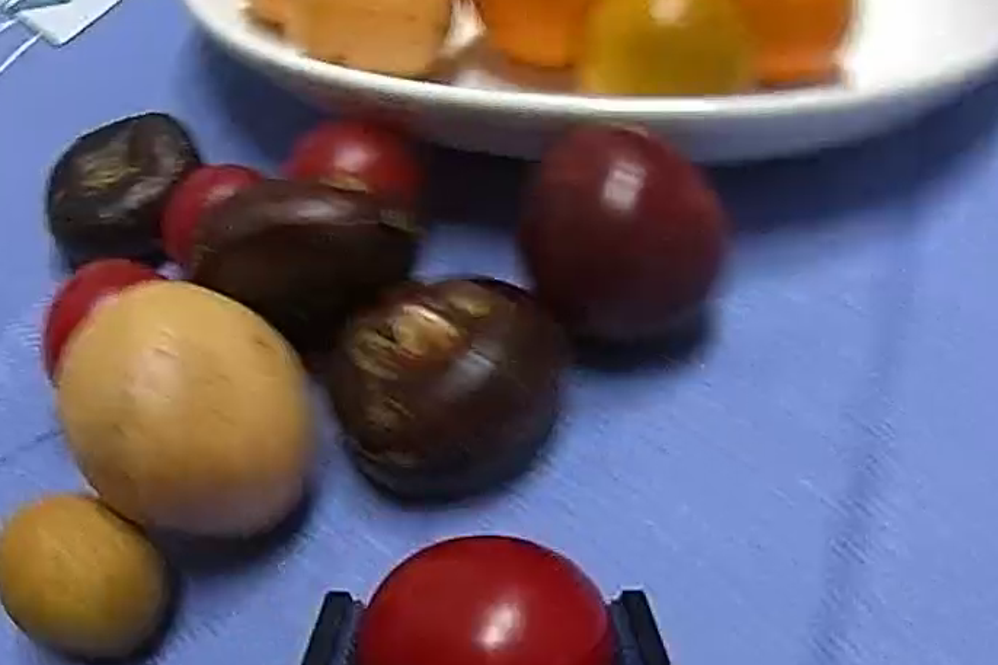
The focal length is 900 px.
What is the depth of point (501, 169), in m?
0.21
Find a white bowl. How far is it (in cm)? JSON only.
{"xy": [933, 25], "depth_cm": 22.1}
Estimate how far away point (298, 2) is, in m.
0.20
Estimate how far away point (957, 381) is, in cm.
15.5
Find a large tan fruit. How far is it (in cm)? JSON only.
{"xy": [184, 411], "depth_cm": 11.8}
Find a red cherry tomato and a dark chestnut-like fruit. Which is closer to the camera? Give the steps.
Red cherry tomato: pixel (485, 654), depth ≈ 10.3 cm
Dark chestnut-like fruit: pixel (448, 384), depth ≈ 14.0 cm
Comparison: 10.3 < 14.0
Answer: red cherry tomato
